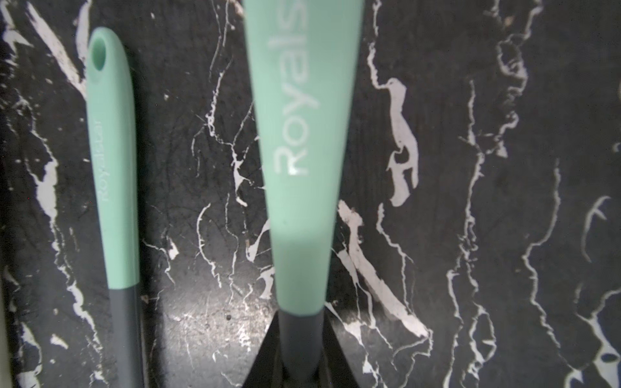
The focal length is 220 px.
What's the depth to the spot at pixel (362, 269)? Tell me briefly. From the viewpoint of this photo, the spot at pixel (362, 269) is 10 centimetres away.
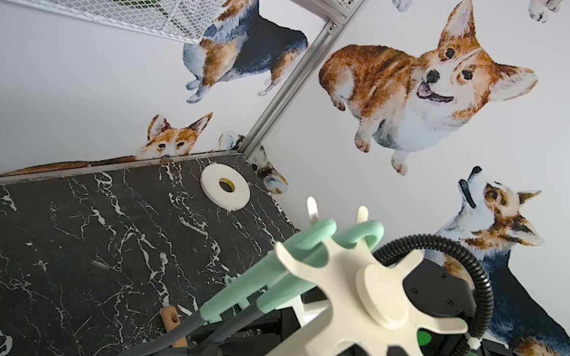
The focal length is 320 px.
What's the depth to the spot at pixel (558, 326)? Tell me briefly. From the viewpoint of this photo, the spot at pixel (558, 326) is 57 centimetres away.
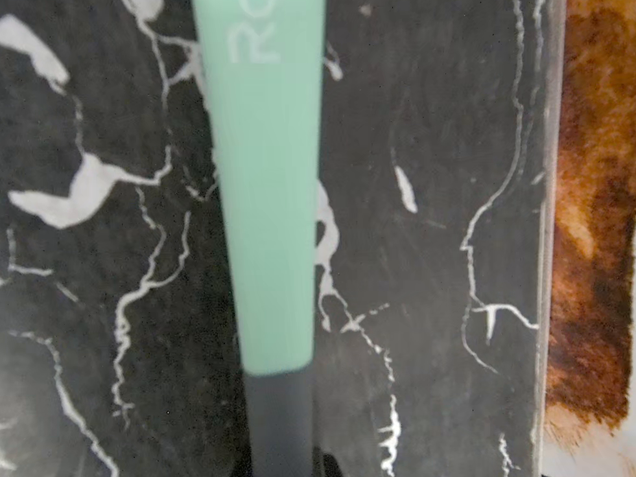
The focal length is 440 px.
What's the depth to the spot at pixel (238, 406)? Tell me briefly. From the viewpoint of this photo, the spot at pixel (238, 406) is 9 centimetres away.
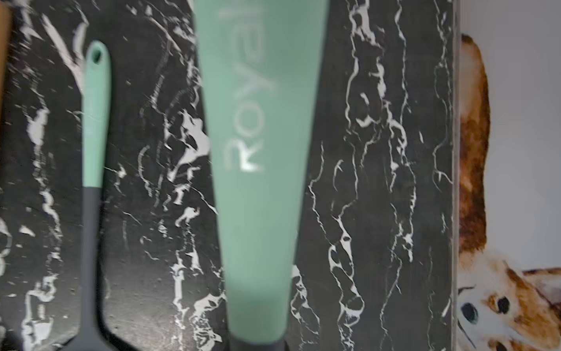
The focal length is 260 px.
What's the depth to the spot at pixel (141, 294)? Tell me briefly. From the viewpoint of this photo, the spot at pixel (141, 294) is 21 centimetres away.
